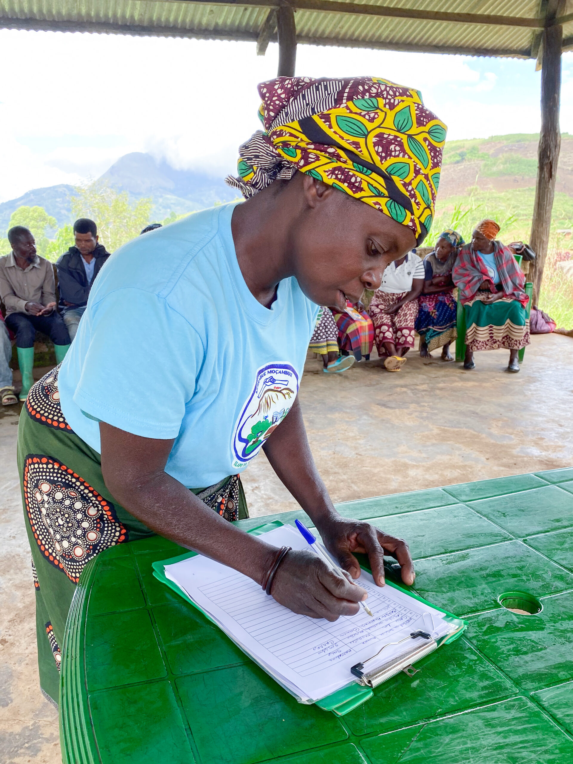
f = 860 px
[request] Depth to the green plastic folder, please. Report lengths in cm.
[reply] Approximately 78.1 cm
[request] Depth estimate for the blue ballpoint pen, please. Report lengths in cm.
[reply] Approximately 94.2 cm
[request] The metal clipboard clip is how far from the camera? Report lengths in cm.
[reply] Approximately 81.5 cm
